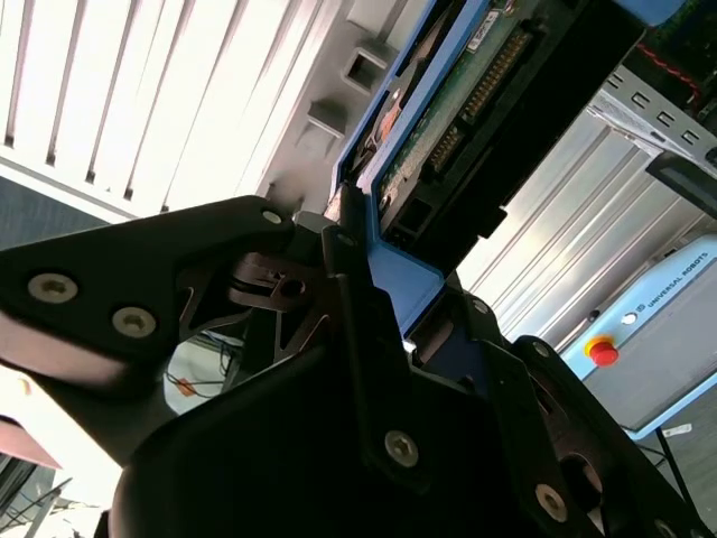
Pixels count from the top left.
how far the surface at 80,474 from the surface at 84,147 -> About 18.4 in
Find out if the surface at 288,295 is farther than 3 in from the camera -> Yes
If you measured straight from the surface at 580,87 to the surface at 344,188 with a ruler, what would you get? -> About 3.2 in
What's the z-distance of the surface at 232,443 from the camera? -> About 2.4 in
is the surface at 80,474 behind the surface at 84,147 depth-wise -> No
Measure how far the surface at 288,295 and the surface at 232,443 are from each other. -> About 2.0 in
